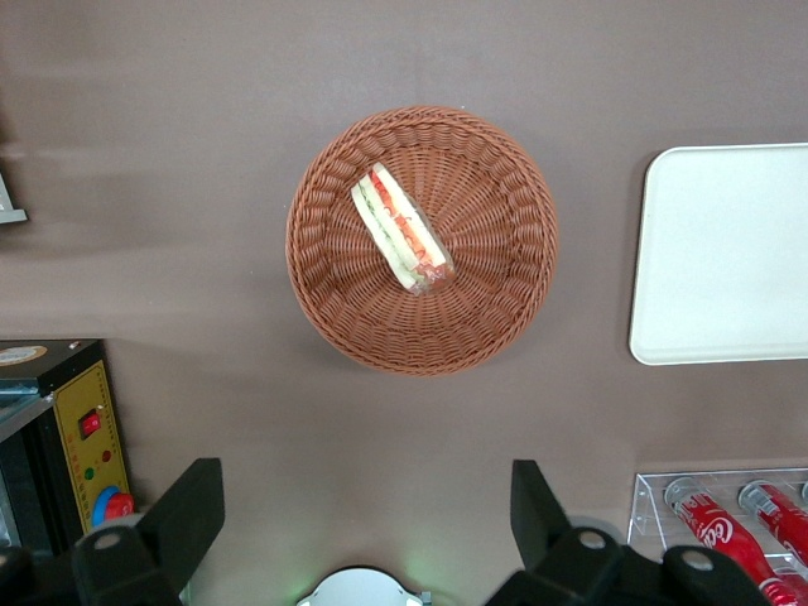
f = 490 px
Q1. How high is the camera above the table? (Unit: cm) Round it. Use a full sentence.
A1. The camera is 58 centimetres above the table.

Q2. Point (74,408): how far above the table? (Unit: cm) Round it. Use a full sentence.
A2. Measured up from the table, point (74,408) is at 8 centimetres.

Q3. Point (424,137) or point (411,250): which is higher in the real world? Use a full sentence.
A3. Of point (424,137) and point (411,250), point (411,250) is higher.

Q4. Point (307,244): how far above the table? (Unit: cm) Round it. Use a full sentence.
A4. Point (307,244) is 4 centimetres above the table.

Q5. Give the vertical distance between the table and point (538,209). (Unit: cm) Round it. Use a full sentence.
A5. Measured up from the table, point (538,209) is at 5 centimetres.

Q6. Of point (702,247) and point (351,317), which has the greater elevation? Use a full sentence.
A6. Of point (702,247) and point (351,317), point (351,317) is higher.

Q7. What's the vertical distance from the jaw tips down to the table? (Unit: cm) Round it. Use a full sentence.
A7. To bring its tips level with the table, the hand must descend 44 centimetres.

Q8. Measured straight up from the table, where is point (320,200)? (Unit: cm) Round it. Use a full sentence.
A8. Point (320,200) is 3 centimetres above the table.

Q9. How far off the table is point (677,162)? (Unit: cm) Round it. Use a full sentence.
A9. Point (677,162) is 0 centimetres above the table.

